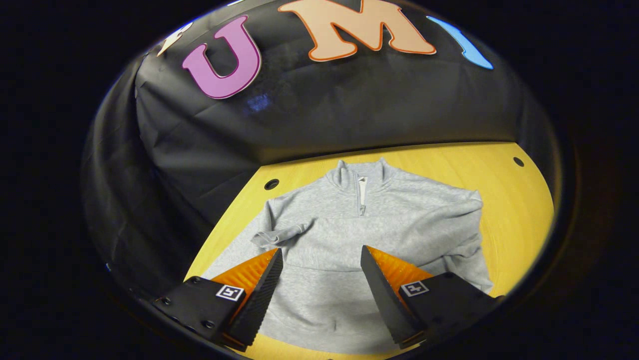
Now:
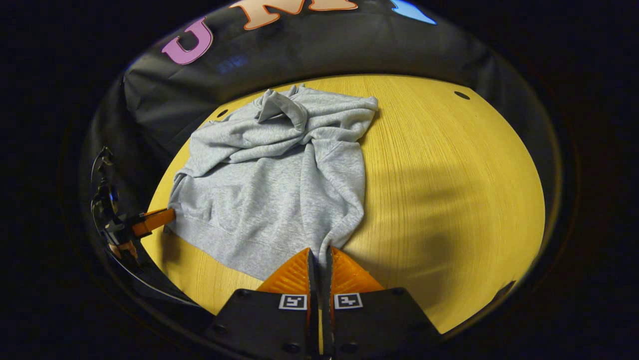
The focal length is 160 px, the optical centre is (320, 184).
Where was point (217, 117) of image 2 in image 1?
[267, 188]
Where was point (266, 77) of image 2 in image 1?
[329, 142]
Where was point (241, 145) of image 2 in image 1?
hidden
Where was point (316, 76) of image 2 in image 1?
[389, 146]
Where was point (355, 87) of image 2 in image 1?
[441, 166]
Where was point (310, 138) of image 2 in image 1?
[457, 257]
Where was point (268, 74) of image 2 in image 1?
[334, 139]
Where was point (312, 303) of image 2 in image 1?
on the gripper
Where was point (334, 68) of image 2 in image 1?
[410, 138]
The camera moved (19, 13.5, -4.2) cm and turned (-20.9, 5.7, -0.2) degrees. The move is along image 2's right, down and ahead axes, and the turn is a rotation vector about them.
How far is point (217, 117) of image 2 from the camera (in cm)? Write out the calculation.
In image 1: (267, 188)
Lens distortion: too large to triangulate
Depth ≈ 49.0 cm
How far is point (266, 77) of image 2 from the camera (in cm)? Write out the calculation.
In image 1: (329, 142)
Lens distortion: too large to triangulate
Depth ≈ 44.6 cm
